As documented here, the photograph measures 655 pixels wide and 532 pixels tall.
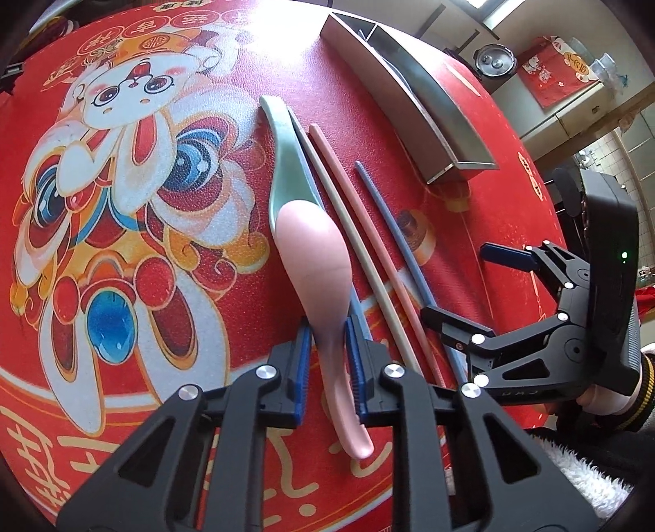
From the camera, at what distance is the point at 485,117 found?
1.202 feet

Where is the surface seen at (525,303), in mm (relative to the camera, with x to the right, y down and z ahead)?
(238, 48, 233)

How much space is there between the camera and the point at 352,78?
0.224 meters

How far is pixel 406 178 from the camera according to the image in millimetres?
201

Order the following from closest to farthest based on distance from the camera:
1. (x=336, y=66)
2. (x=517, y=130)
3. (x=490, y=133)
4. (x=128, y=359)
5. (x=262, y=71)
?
(x=128, y=359) < (x=262, y=71) < (x=336, y=66) < (x=490, y=133) < (x=517, y=130)

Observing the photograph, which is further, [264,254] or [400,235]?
[400,235]

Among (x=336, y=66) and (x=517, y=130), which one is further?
(x=517, y=130)

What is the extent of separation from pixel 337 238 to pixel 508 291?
223 mm

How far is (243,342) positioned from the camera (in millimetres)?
121

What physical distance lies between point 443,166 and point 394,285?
0.365 ft

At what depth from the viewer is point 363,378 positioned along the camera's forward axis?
74 mm

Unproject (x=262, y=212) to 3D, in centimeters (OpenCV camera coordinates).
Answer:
(-3.9, -3.0, 14.4)

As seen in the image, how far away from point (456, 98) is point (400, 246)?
0.367 meters

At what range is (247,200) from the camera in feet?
0.467

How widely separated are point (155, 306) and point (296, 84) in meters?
0.211

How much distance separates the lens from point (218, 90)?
15.7cm

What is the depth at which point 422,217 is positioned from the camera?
19.3 centimetres

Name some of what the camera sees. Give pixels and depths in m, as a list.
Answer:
- red printed tablecloth [123,205]: 0.111 m
- pink spoon [313,262]: 0.106 m
- mint-green spoon [283,135]: 0.143 m
